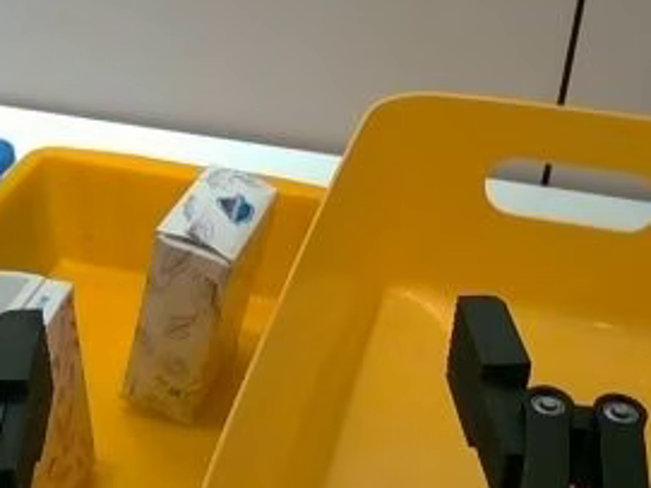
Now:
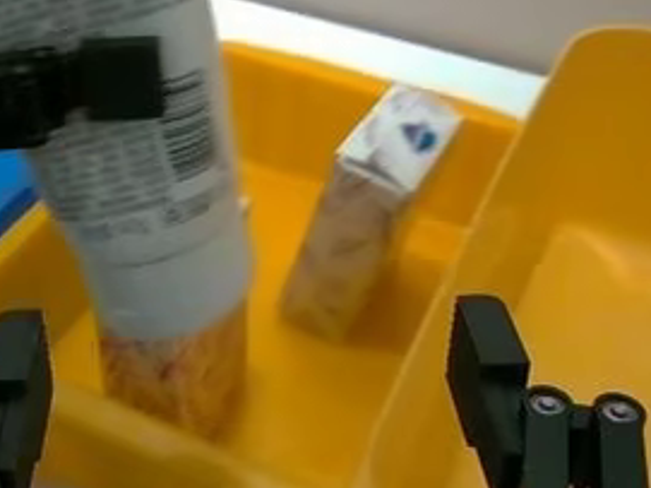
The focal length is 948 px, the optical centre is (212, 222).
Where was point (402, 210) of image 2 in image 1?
[226, 279]
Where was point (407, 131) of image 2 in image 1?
[223, 204]
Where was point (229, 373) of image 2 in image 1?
[76, 467]
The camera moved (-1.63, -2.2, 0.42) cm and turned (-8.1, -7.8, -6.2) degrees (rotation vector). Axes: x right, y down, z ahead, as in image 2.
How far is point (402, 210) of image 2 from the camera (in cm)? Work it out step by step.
Same point in image 1: (226, 279)
Lens distortion: small
Without the rotation = (226, 279) rotated by (8.1, 7.8, 6.2) degrees = (357, 153)
Parallax in y = 153 - 210 = -57 px
Pixels from centre = 153 - 222 = -69 px
Depth = (focal length · move down - pixels from centre · move ahead) / parallax = (948 · (-2.2) - (-69) · 0.42) / (-57) = (-2085.6 - (-28.98)) / (-57) = -2056.62 / (-57) = 36.1 cm
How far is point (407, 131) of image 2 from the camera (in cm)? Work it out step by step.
Same point in image 1: (223, 204)
Lens distortion: small
Without the rotation = (223, 204) rotated by (8.1, 7.8, 6.2) degrees = (363, 76)
Parallax in y = 76 - 131 = -55 px
Pixels from centre = 76 - 222 = -146 px
Depth = (focal length · move down - pixels from centre · move ahead) / parallax = (948 · (-2.2) - (-146) · 0.42) / (-55) = (-2085.6 - (-61.32)) / (-55) = -2024.28 / (-55) = 36.8 cm
